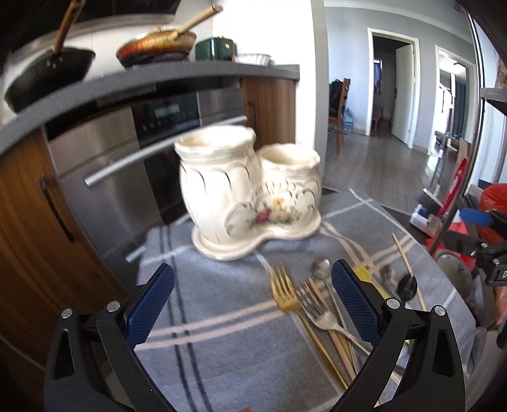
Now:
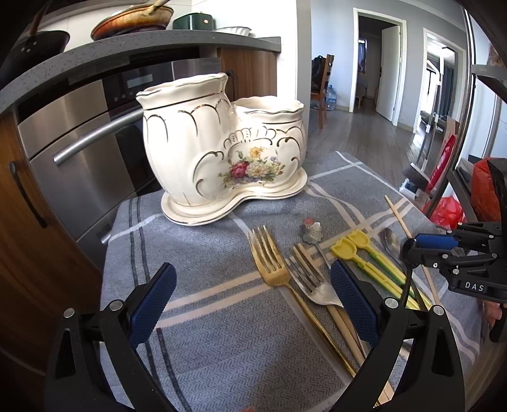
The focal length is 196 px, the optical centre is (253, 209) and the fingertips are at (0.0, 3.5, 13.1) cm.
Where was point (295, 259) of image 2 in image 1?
[305, 291]
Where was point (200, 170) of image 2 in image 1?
[231, 217]
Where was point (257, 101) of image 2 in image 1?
[279, 149]
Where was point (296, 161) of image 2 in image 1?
[311, 209]
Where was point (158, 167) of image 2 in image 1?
[194, 211]
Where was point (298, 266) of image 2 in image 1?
[307, 297]
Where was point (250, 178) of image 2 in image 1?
[271, 222]
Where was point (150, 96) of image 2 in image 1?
[190, 153]
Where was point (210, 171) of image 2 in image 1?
[239, 218]
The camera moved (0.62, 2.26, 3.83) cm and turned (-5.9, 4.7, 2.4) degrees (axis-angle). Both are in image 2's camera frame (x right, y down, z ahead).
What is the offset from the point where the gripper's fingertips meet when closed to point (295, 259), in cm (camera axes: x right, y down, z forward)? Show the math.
In image 1: (305, 291)
Lens distortion: small
Corrected for the turn = (305, 291) rotated by (5.9, -4.7, -2.4) degrees = (289, 265)
Disparity in x = 289 - 295 = -6 px, too small to triangulate
Depth ~ 18.2 cm
Right of the camera ~ 4.1 cm
Down from the camera ~ 4.8 cm
Offset = (right, down, depth) - fingertips = (4.1, 4.8, 18.2) - (0.0, 3.5, 13.1) = (4.1, 1.3, 5.1) cm
Between the fingers? no
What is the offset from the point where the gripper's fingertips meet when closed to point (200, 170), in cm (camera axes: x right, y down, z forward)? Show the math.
In image 1: (231, 217)
Lens distortion: too large to triangulate
Depth ~ 15.8 cm
Right of the camera ~ -4.5 cm
Down from the camera ~ -3.3 cm
Offset = (right, down, depth) - fingertips = (-4.5, -3.3, 15.8) - (0.0, 3.5, 13.1) = (-4.5, -6.8, 2.7) cm
Between the fingers? no
